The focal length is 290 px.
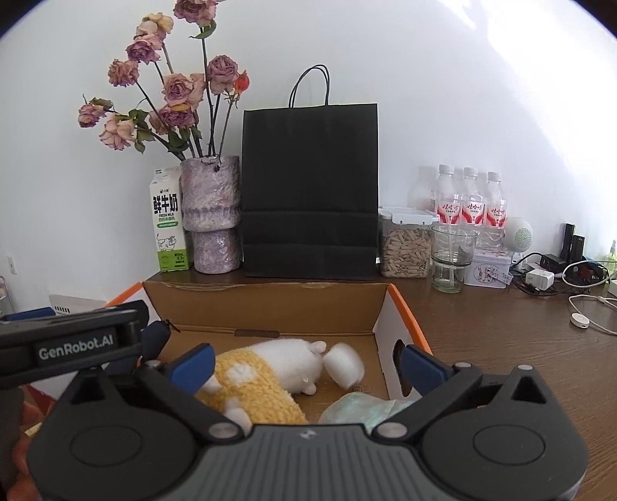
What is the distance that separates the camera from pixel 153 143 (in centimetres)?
59.1

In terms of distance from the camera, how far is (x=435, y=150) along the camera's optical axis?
53.1 centimetres

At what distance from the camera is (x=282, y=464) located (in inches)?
1.76

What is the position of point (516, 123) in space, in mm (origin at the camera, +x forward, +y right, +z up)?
(471, 491, 366)

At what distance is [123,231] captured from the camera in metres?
0.69

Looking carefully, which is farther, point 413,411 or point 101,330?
point 101,330

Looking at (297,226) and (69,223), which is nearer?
(297,226)

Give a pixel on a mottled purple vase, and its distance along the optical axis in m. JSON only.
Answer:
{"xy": [212, 219], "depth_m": 0.525}

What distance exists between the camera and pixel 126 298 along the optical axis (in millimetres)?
305

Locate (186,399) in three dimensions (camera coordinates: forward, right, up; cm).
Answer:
(6.6, -3.3, -3.2)

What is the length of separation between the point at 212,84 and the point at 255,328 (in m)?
0.41

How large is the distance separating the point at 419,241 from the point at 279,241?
10.29 inches

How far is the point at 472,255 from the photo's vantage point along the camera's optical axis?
0.45 meters

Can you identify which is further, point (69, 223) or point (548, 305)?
point (69, 223)

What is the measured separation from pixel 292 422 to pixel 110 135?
53.4cm

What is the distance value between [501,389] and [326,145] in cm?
48.2

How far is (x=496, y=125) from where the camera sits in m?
0.48

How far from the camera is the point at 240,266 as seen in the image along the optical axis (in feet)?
2.00
